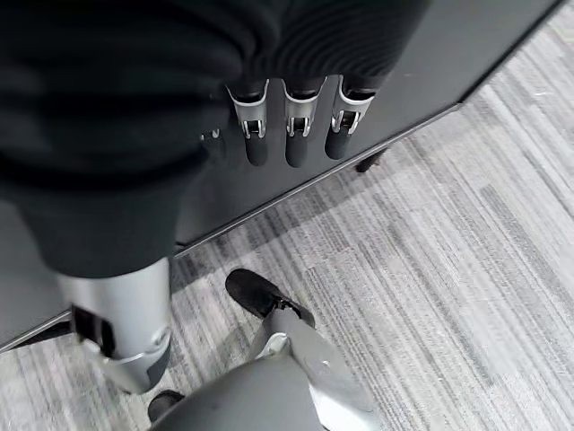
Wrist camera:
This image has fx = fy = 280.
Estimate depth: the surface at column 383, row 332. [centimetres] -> 52.9 cm
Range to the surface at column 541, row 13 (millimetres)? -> 232 mm
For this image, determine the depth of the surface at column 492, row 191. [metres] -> 0.580 m
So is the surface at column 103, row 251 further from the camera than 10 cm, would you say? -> no
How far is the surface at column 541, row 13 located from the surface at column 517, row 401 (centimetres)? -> 59.8 cm
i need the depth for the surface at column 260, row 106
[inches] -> 5.1 in
